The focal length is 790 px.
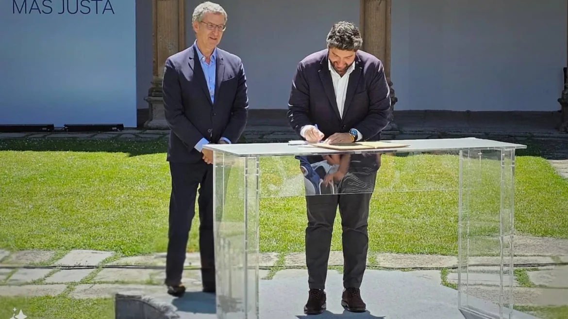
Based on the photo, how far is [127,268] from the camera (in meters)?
4.91

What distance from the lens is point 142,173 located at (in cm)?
911

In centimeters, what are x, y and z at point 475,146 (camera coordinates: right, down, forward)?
(102, -7, 418)

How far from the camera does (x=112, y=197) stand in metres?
7.92

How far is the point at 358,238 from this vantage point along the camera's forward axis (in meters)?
4.55

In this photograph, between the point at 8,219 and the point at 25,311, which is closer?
the point at 25,311

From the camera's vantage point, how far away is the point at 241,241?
12.4ft

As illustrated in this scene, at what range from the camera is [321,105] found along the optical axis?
448 centimetres

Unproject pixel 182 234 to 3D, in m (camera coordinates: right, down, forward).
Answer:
(-0.53, 0.40, 4.14)

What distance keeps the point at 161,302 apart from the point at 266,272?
5.14ft

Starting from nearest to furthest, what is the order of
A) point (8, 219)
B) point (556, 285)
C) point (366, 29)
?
point (556, 285), point (8, 219), point (366, 29)

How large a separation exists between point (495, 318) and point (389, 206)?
10.7ft

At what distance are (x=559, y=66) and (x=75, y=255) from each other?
1169 cm

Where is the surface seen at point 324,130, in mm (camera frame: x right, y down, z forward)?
(233, -166, 4523)

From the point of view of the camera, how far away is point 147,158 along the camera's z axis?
33.1 feet

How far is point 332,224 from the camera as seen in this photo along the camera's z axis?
4.55 m

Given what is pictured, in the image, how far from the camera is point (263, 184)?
12.4 feet

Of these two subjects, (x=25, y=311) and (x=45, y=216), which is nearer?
(x=25, y=311)

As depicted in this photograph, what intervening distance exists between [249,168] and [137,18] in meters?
12.4

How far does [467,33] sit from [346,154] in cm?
1184

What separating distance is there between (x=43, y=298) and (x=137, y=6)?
1136cm

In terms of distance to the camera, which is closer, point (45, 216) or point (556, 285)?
point (556, 285)

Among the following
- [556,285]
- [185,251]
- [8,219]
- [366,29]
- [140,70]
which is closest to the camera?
[185,251]
